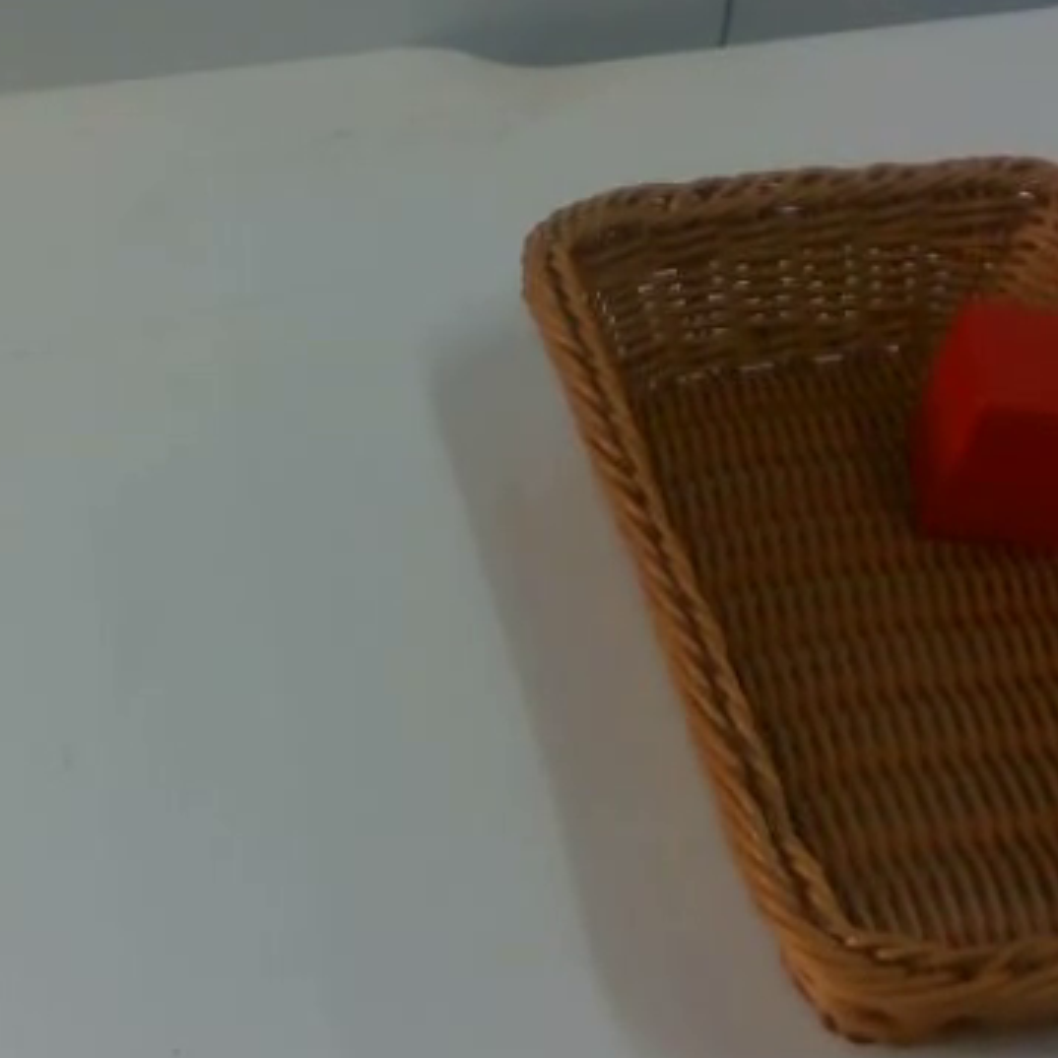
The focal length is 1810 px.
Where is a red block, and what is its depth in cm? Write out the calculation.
Position in the image: (1032, 441)
Opposite edges: (1019, 543), (1048, 312)
Size in pixels = √((1048 - 1019)² + (543 - 312)²) = 233 px
Real size ≈ 6.8 cm
Depth = focal length · real size / size in pixels = 1810 · 6.8 / 233 = 52.8 cm
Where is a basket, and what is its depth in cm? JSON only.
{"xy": [953, 737], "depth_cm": 50.7}
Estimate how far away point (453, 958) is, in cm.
47.8
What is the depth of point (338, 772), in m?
0.521
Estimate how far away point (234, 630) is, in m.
0.560
